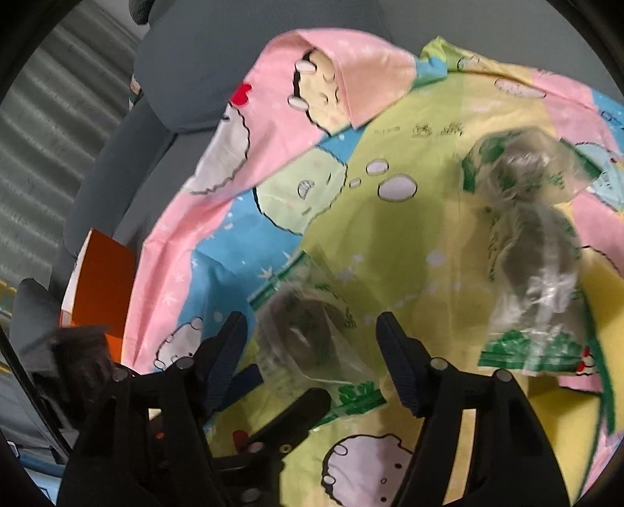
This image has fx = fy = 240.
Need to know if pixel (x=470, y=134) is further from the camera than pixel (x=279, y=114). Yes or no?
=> No
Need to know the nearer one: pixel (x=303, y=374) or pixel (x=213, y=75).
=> Looks like pixel (x=303, y=374).
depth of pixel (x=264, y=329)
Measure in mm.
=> Around 138 millimeters.
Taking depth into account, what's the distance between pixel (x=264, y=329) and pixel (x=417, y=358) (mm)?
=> About 91 millimeters apart.
